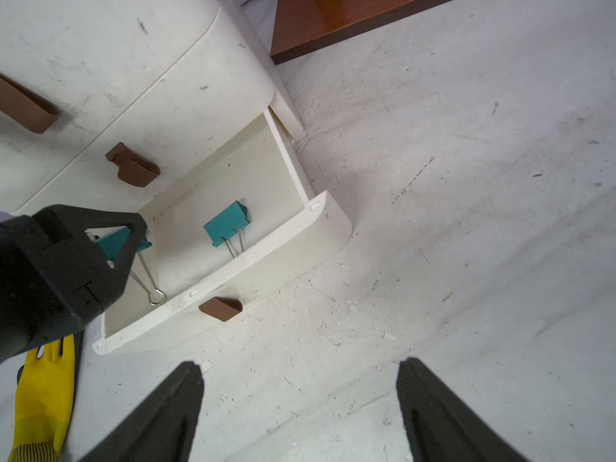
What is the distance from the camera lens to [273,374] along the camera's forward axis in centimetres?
24.6

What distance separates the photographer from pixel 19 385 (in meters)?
0.358

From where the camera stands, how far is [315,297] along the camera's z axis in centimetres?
25.0

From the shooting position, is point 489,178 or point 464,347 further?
point 489,178

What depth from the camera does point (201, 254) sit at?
32.7 cm

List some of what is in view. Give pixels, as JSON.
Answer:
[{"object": "open bottom drawer", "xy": [283, 168]}]

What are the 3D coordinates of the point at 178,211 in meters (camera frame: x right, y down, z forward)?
(-0.189, -0.027, 0.368)

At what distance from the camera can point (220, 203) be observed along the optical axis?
0.337 meters

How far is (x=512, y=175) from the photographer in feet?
0.702

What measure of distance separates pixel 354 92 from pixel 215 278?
242 mm

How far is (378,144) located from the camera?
0.878ft

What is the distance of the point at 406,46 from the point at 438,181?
156 mm

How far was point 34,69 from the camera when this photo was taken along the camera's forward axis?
0.487 feet

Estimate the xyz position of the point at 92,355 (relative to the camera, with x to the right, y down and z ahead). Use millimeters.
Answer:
(-312, 167, 363)

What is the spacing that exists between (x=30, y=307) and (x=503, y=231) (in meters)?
0.322

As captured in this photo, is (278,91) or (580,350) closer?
(580,350)

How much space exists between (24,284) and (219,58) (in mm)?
181
